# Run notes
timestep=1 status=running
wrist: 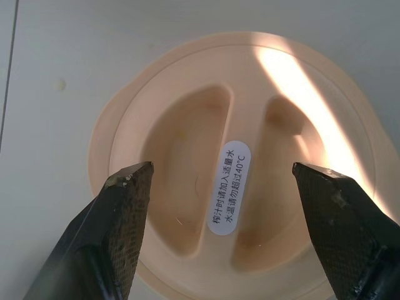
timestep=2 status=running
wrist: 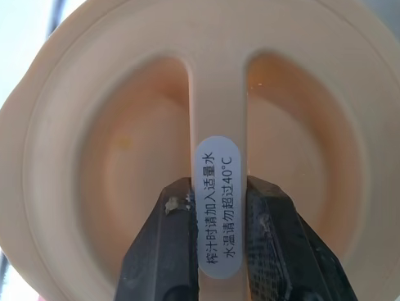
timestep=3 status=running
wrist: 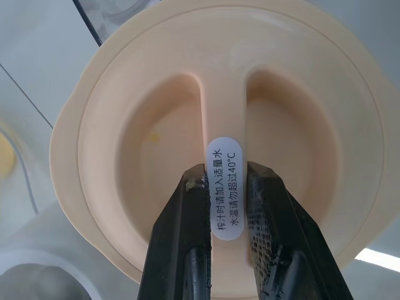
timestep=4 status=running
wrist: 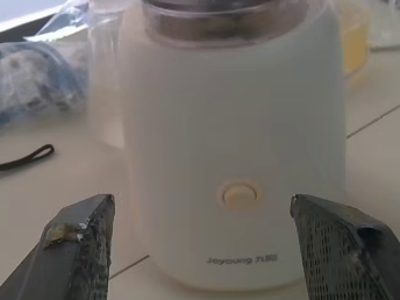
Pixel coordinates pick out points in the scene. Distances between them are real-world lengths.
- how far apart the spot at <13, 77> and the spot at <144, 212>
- 27.9 cm
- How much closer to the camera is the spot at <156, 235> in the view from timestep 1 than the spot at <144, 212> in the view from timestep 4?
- 14.8 cm
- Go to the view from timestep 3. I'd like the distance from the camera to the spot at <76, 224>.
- 10.2 cm
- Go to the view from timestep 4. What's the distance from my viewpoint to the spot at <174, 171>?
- 22.7 cm
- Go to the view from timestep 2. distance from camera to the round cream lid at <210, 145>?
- 8.8 cm
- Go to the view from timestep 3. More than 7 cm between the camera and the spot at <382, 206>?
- yes
